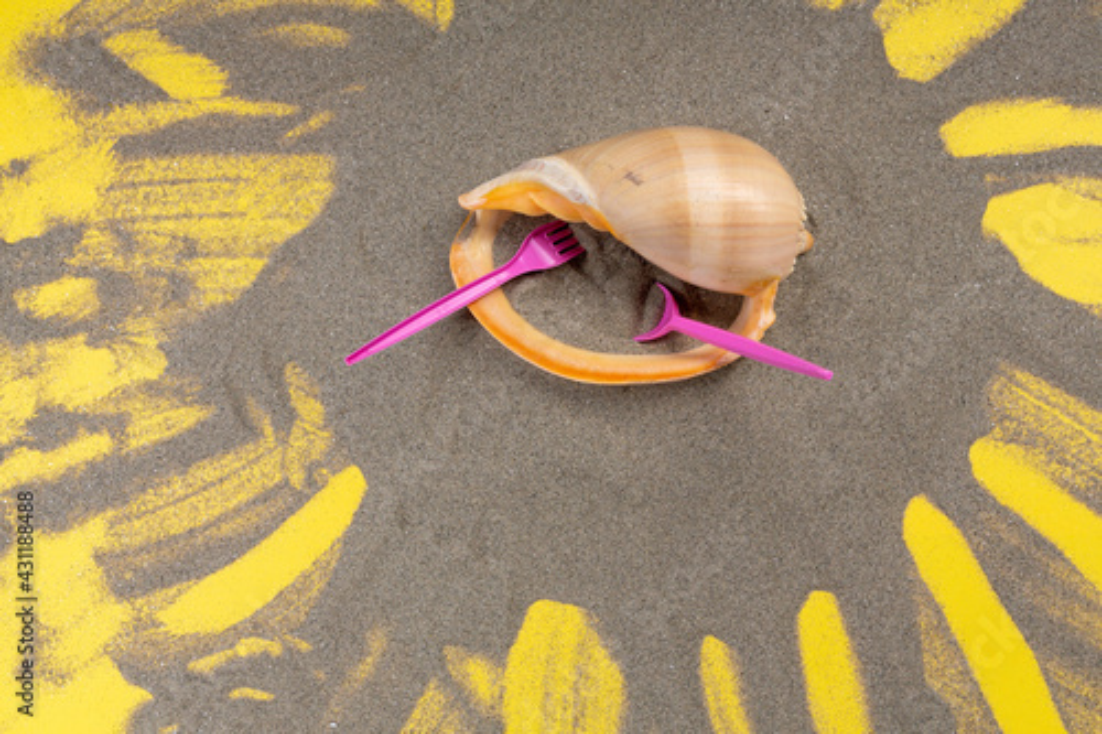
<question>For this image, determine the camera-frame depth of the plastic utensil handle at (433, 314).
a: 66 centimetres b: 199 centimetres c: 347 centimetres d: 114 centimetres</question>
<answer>a</answer>
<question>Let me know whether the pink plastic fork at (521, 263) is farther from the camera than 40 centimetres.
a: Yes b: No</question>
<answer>a</answer>
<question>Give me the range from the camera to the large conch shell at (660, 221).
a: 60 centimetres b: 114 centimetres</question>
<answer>a</answer>
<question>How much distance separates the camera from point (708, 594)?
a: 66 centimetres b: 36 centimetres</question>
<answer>a</answer>
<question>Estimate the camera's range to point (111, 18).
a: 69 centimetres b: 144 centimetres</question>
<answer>a</answer>
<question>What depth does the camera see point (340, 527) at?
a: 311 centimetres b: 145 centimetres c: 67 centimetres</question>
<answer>c</answer>
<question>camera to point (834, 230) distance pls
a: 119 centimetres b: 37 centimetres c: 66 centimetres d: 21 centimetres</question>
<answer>c</answer>
